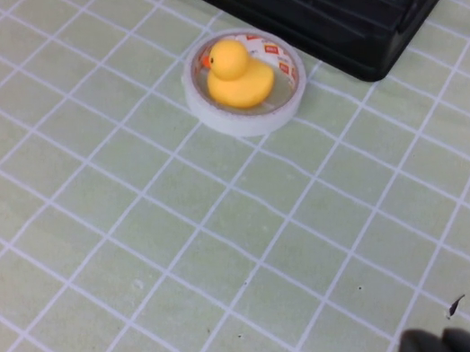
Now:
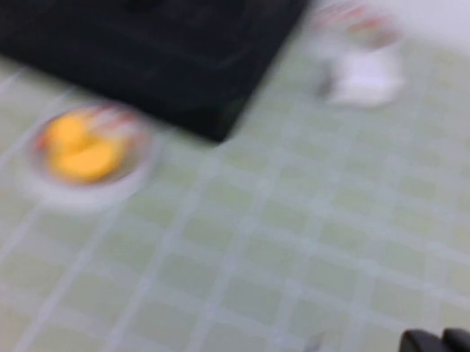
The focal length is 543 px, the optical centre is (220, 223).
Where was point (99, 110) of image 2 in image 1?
[258, 32]
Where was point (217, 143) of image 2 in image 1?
[377, 79]
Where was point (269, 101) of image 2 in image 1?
[437, 34]
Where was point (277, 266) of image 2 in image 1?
[423, 219]
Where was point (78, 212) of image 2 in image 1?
[230, 139]
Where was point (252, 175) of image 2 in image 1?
[409, 118]
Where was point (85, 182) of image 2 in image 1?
[240, 110]
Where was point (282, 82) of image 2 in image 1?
[455, 13]
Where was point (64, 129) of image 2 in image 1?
[226, 54]
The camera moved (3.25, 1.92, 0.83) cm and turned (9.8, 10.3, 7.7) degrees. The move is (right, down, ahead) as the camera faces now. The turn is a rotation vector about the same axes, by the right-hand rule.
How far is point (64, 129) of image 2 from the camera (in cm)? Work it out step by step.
Same point in image 1: (226, 54)
Lens distortion: small
Without the rotation = (226, 54) rotated by (-9.8, -10.3, -7.7) degrees = (113, 157)
Parallax in x = 113 - 64 = 49 px
Pixels from centre = 113 - 220 = -107 px
Depth = (focal length · move right - pixels from centre · move ahead) / parallax = (543 · 3.25 - (-107) · 0.83) / 49 = (1764.75 - (-88.81)) / 49 = 1853.56 / 49 = 37.8 cm
